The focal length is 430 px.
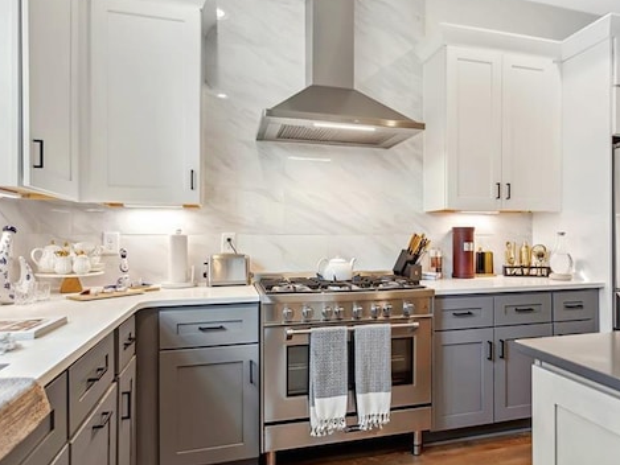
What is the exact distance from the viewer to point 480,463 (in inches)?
87.7

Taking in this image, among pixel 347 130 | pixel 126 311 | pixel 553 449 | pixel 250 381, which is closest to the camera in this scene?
pixel 553 449

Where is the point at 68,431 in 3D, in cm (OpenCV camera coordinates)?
(-63, 53, 117)

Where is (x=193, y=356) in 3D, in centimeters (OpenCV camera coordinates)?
(-55, 59, 207)

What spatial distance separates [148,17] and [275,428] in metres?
2.23

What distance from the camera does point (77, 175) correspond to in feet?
7.20

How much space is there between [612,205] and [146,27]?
293cm

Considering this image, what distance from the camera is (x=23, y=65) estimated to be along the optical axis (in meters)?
1.61

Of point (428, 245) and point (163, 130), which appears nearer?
point (163, 130)

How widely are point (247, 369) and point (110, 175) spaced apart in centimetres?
123

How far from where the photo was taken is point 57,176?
1929mm

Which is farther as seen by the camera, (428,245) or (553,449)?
(428,245)

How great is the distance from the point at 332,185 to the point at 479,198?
100cm

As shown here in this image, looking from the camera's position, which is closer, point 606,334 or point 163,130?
point 606,334

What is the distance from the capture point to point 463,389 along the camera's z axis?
241 cm

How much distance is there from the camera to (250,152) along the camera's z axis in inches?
112

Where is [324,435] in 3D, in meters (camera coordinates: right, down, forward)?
(0.08, 1.04, 2.17)

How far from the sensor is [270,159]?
2.86m

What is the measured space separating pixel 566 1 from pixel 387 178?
212 cm

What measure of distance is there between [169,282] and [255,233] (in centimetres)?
61

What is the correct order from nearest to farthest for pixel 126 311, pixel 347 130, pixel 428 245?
pixel 126 311
pixel 347 130
pixel 428 245

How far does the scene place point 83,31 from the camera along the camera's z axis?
2.26m

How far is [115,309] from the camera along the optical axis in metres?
1.82
